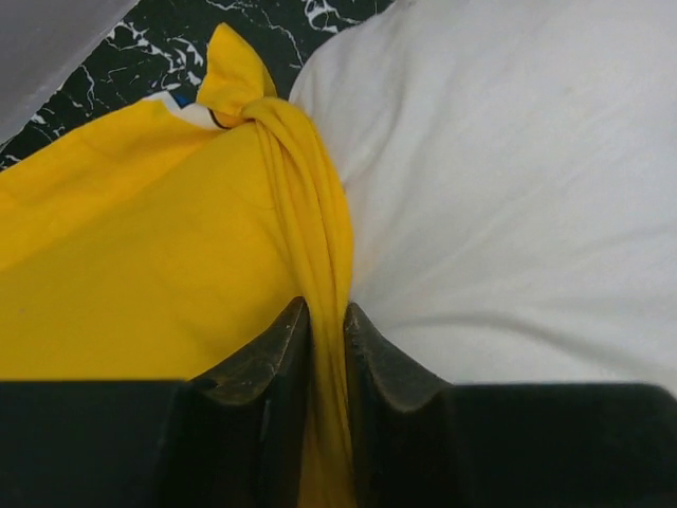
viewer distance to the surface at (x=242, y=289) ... 167 millimeters
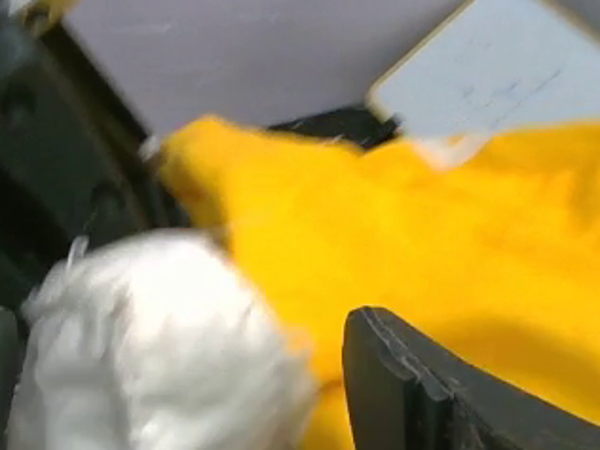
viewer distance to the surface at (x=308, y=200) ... 221 millimeters
